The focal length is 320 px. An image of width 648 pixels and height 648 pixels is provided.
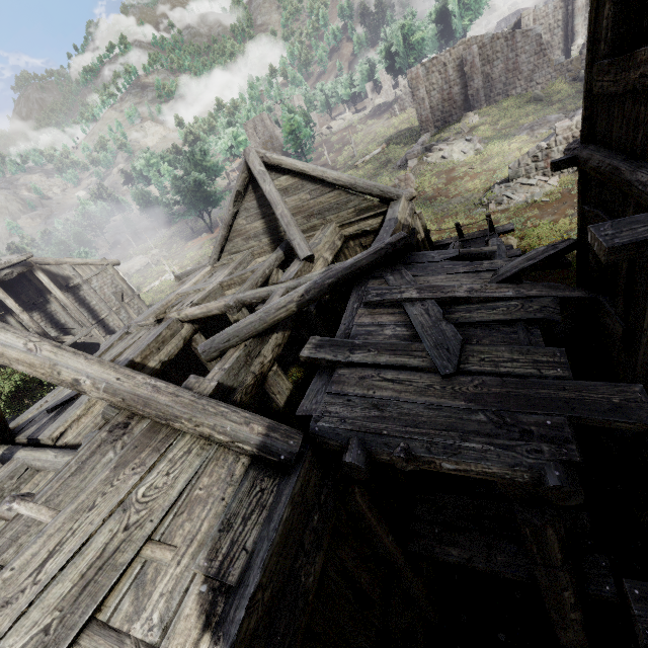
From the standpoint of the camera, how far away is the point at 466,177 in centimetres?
2258

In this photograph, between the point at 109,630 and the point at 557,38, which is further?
the point at 557,38

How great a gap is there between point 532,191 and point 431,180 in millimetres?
8058

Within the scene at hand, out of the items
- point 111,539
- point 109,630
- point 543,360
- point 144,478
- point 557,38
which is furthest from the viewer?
point 557,38

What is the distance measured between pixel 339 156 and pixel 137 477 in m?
57.5

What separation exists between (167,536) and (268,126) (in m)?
83.8

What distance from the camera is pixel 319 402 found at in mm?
4172

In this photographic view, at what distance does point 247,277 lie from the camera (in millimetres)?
10977

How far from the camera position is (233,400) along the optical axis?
5.92 m

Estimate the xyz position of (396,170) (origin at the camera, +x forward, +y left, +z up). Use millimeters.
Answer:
(29312, -6550, 13878)

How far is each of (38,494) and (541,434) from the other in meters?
4.98

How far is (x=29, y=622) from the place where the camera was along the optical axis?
7.77 ft

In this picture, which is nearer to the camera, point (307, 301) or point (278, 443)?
point (278, 443)

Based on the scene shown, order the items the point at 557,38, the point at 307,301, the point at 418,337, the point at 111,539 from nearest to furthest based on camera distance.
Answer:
the point at 111,539 < the point at 418,337 < the point at 307,301 < the point at 557,38

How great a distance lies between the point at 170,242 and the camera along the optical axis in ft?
230

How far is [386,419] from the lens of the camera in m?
3.71

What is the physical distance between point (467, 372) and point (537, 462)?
3.96 ft

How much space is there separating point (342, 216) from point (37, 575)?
10.9 metres

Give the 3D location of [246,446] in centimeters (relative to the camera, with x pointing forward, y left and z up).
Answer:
(353, 84, -133)

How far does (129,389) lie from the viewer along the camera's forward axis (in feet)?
12.2

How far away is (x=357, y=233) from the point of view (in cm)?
1159

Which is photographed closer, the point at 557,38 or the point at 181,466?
the point at 181,466

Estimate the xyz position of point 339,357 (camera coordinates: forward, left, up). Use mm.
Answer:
(4605, -223, -482)
